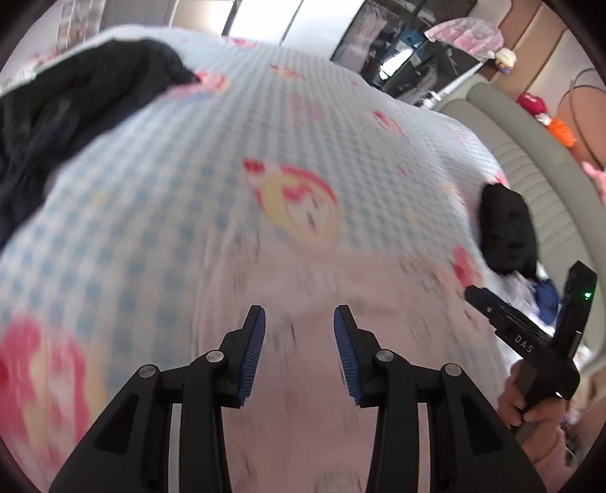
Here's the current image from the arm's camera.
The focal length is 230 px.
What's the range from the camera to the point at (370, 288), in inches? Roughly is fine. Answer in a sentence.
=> From the lens, the point at (370, 288) is about 9 inches away.
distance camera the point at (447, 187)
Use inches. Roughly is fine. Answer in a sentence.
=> The distance from the camera to the point at (447, 187) is 21 inches.
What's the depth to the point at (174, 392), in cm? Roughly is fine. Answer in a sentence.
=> The point at (174, 392) appears at a camera distance of 6 centimeters.
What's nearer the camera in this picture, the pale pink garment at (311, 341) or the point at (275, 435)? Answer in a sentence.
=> For the pale pink garment at (311, 341) versus the point at (275, 435), closer to the camera is the point at (275, 435).
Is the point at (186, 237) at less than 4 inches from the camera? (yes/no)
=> no
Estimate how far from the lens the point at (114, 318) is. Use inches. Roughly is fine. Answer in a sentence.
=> The camera is separated from the point at (114, 318) by 5 inches.
